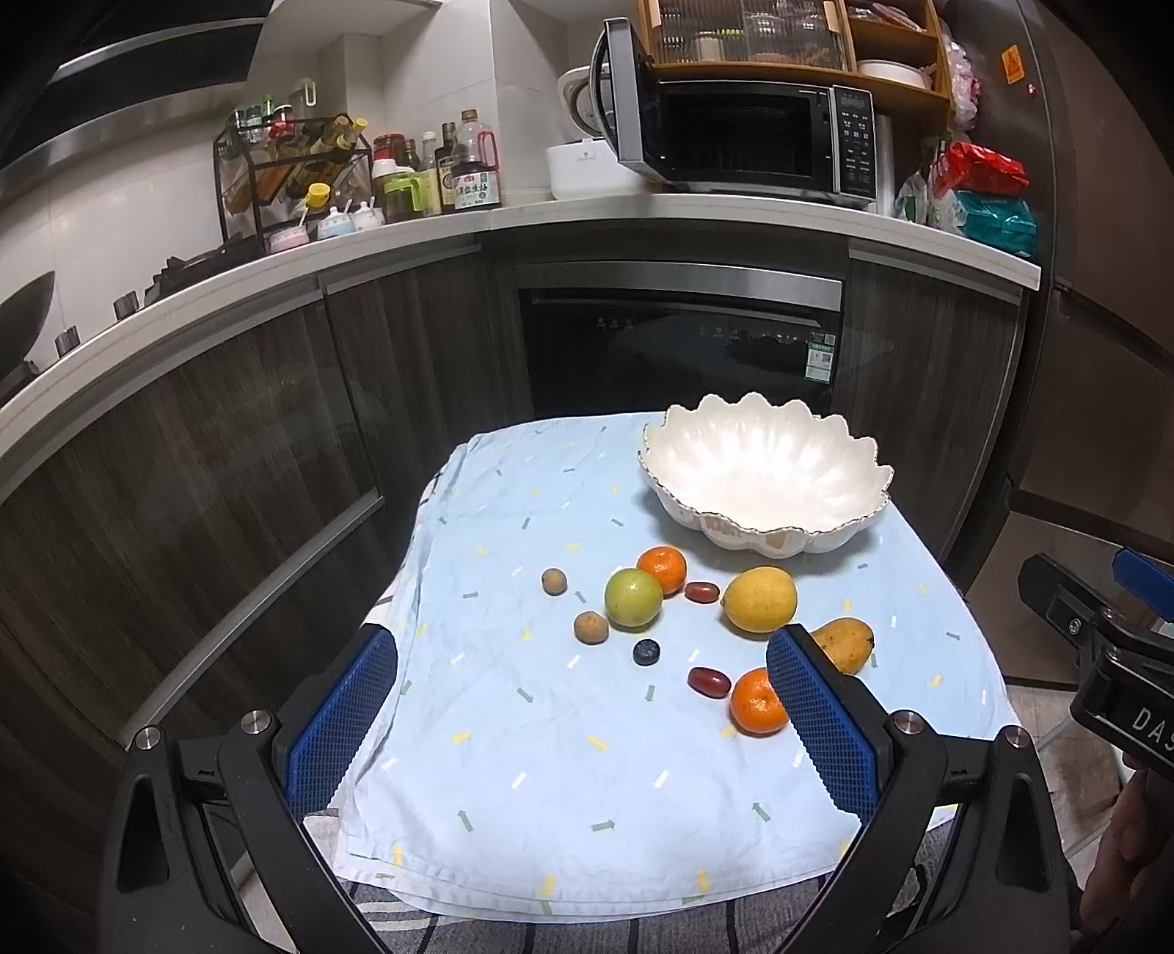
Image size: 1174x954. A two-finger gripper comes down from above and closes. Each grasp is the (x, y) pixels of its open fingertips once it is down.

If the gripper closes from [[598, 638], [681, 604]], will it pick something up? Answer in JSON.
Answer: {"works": false, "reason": "slips"}

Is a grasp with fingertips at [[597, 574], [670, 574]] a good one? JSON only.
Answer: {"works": false, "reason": "misses"}

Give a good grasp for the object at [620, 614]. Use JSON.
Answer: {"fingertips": [[594, 607], [673, 607]]}

